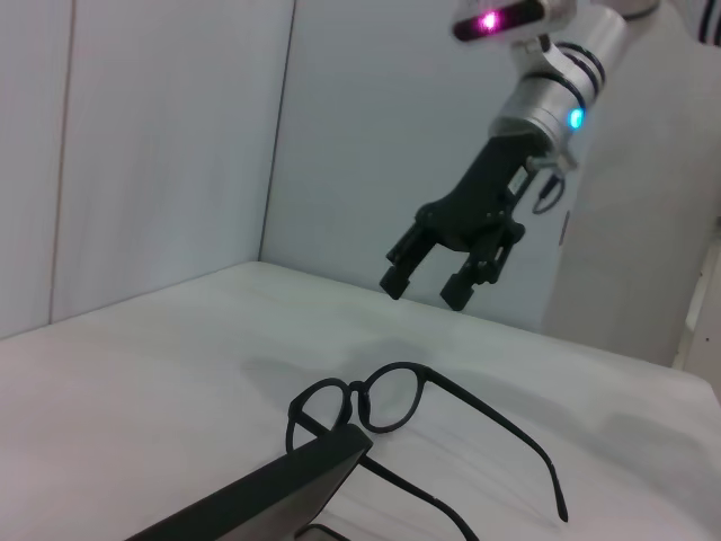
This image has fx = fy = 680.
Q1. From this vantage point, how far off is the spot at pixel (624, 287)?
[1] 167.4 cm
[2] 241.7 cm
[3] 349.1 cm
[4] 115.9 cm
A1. 1

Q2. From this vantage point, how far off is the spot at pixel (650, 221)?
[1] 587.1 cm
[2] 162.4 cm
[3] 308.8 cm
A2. 2

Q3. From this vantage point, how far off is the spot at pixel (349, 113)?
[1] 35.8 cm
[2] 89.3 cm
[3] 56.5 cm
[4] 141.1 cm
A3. 2

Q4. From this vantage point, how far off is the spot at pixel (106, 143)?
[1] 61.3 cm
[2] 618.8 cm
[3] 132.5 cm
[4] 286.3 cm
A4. 1

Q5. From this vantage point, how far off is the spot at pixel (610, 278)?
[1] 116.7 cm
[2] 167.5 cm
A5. 2

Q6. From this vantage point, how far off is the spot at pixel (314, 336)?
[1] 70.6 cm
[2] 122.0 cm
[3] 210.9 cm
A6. 1

